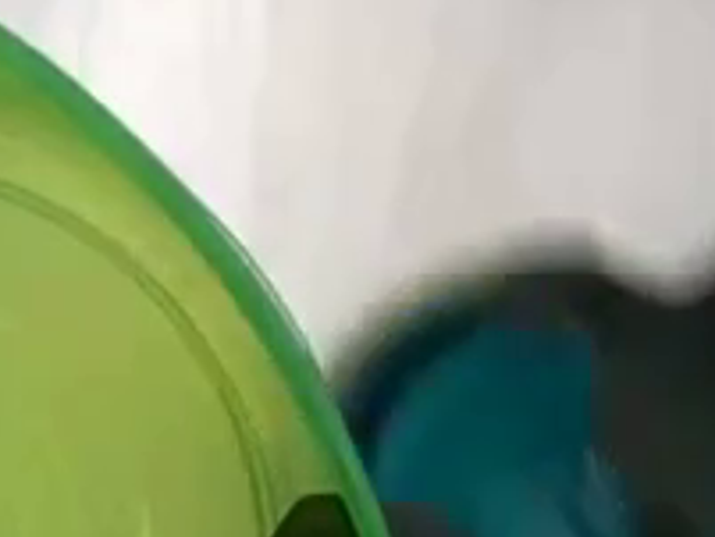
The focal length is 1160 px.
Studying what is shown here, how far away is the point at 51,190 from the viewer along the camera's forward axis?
12.6 cm

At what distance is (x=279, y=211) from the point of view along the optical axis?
0.481 metres

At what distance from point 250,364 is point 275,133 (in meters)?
0.376

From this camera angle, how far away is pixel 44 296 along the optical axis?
12.9 cm

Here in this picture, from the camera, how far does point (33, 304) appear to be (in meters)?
0.129

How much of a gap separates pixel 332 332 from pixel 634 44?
0.206m

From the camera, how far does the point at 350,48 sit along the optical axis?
51.7 cm

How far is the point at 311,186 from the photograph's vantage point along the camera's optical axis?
488 millimetres

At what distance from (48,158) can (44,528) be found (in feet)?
0.143

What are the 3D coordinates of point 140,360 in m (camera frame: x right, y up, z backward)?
(-0.025, -0.011, -0.128)

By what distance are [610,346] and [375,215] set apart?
0.169 meters

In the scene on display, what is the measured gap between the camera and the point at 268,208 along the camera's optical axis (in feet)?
1.576

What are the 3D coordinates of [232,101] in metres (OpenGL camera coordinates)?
(-0.054, 0.071, -0.496)

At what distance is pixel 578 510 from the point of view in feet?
1.294

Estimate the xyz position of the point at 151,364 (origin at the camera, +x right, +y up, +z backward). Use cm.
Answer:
(-2.3, -1.1, -12.8)

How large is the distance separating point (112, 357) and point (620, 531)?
0.300 metres

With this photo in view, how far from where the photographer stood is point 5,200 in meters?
0.127
